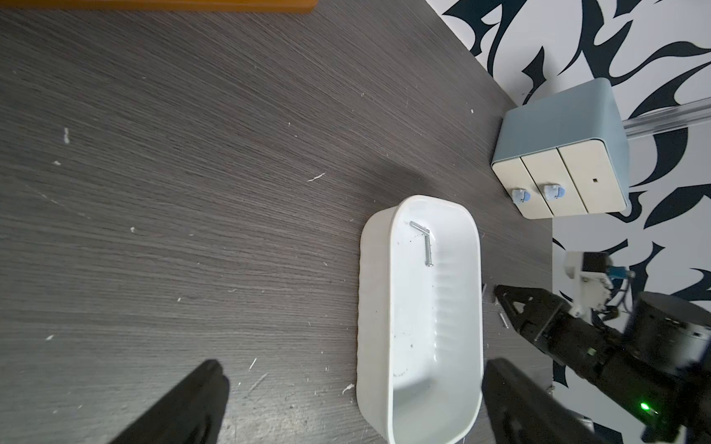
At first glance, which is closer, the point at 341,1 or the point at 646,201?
the point at 341,1

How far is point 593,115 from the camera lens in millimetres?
437

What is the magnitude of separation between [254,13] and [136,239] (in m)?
0.218

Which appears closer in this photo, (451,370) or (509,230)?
(451,370)

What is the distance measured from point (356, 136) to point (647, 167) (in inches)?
29.59

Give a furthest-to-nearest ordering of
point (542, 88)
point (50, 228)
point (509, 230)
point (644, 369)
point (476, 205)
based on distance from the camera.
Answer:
point (542, 88), point (509, 230), point (476, 205), point (644, 369), point (50, 228)

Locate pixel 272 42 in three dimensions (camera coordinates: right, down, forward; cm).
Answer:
(-8.3, -16.6, 27.0)

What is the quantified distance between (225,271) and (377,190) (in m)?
0.195

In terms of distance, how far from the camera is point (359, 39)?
1.133 feet

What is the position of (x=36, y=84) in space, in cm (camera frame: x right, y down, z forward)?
(-20.0, -8.0, 16.6)

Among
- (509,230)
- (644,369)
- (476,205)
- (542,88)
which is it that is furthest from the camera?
(542,88)

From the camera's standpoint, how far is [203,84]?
0.228 meters

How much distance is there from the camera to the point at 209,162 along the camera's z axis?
226 mm

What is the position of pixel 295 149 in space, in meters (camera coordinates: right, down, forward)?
(-0.061, -0.069, 0.278)

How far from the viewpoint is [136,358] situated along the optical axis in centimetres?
18.8

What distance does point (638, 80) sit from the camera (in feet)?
1.984

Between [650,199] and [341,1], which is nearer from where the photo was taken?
[341,1]

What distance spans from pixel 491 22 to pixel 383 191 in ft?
1.276

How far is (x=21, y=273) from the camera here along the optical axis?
0.157m

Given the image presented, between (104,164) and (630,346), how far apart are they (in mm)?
483

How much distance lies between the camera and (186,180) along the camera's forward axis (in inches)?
8.48

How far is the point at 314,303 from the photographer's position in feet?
0.915

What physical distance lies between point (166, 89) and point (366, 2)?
275 millimetres
